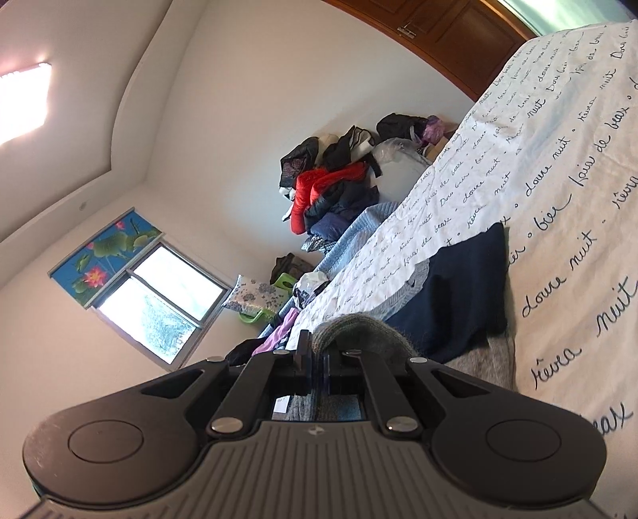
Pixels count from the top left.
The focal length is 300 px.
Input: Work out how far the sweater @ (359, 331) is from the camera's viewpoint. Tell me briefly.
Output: Estimated at 0.13 meters.
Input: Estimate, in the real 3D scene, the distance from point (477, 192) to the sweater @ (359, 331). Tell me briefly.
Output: Looks like 0.38 meters.
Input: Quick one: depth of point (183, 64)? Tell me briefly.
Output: Maybe 2.25 meters.
